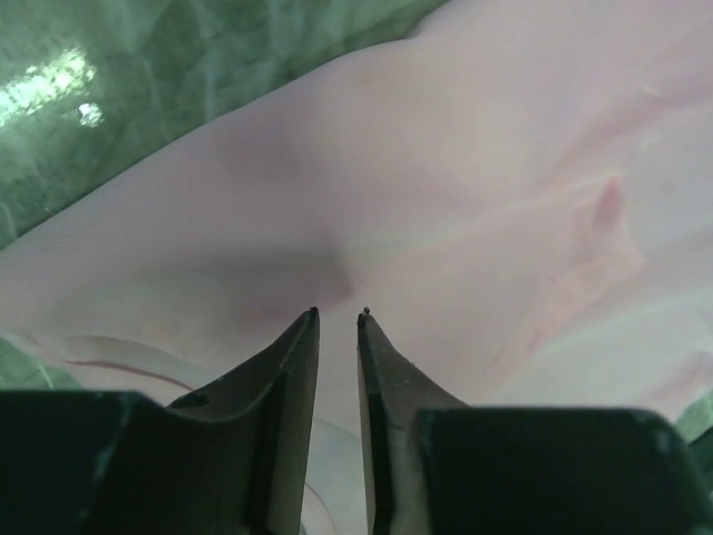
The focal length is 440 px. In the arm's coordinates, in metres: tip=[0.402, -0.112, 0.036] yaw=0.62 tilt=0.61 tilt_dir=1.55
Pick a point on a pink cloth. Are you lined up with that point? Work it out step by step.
Pink cloth: pixel (446, 201)
Going straight down, the gripper lands at: (330, 312)
Gap right in the picture ≈ 0.041 m
Gap up in the picture ≈ 0.037 m
Picture right, in the arm's axes = (cos(yaw), sin(yaw)) = (cos(0.62), sin(0.62)) = (0.814, 0.581)
Picture up, in the arm's axes = (-sin(yaw), cos(yaw)) = (-0.581, 0.814)
Move = gap right × picture right + gap up × picture up = 0.041 × (0.814, 0.581) + 0.037 × (-0.581, 0.814) = (0.012, 0.054) m
Target = tip + move = (0.402, -0.112) + (0.012, 0.054) = (0.414, -0.058) m
Distance to move = √(0.012² + 0.054²) = 0.055 m
Lined up (within 0.02 m)? 0.055 ≥ 0.02, so no
